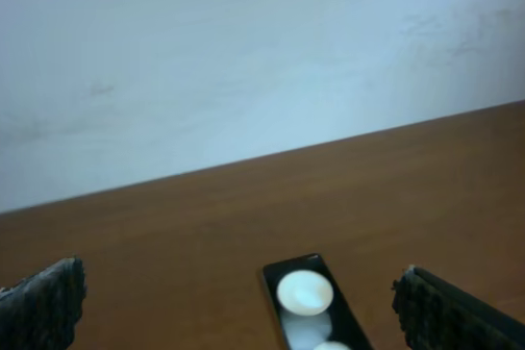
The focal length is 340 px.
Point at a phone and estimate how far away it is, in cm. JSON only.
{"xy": [324, 330], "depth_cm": 31.2}
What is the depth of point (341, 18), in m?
0.546
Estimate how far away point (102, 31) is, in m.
0.475
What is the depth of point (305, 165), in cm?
58.6
